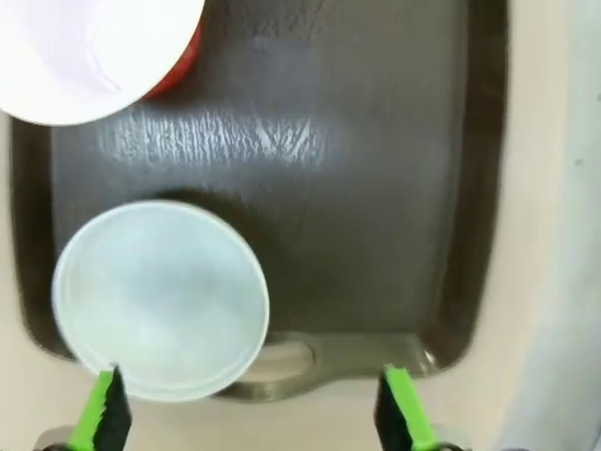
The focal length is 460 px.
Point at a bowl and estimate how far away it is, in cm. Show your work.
Position in the image: (160, 299)
Edges: (52, 301), (269, 301)
Size in pixels = 269 - 52 = 217 px
Actual size: about 11.8 cm
Distance = focal length * actual size / size in pixels = 460 * 11.8 / 217 = 25.0 cm
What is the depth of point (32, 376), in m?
0.312
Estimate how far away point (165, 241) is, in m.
0.259
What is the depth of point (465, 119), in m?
0.249
